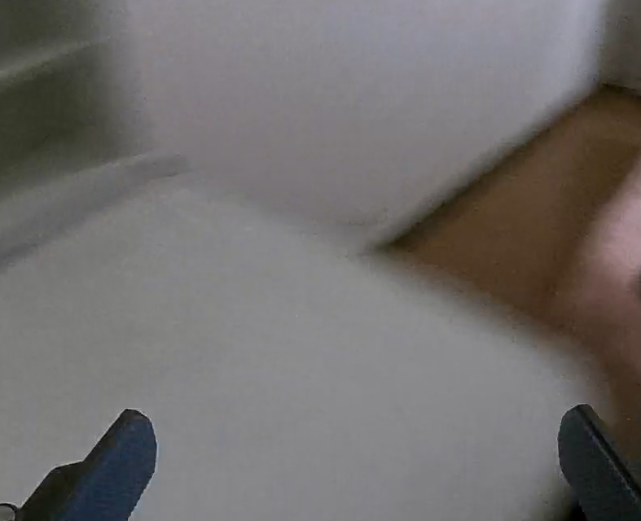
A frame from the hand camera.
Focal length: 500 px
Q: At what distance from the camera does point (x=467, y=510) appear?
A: 18.6cm.
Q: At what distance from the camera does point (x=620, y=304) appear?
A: 59.9cm.
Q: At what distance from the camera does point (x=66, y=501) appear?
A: 6.9cm.
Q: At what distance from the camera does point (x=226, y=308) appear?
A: 28.5cm.
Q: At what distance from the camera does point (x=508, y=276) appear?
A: 122.4cm.
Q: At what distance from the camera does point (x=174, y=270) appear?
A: 31.2cm.
